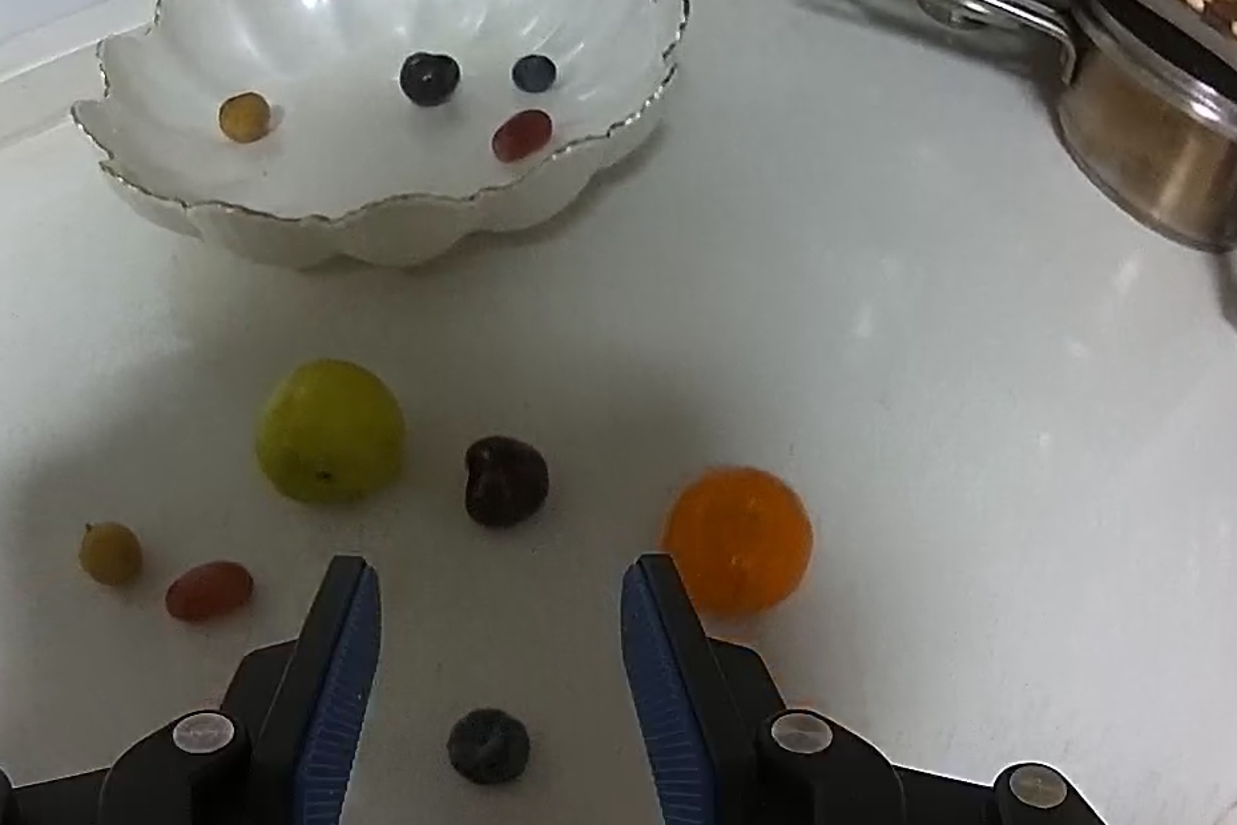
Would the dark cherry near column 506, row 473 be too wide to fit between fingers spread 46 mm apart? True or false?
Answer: false
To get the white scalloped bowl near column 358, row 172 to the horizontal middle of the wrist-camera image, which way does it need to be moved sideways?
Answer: right
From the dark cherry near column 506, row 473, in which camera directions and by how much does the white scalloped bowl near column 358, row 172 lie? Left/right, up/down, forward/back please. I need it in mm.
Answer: left: 69 mm, up: 123 mm and forward: 125 mm
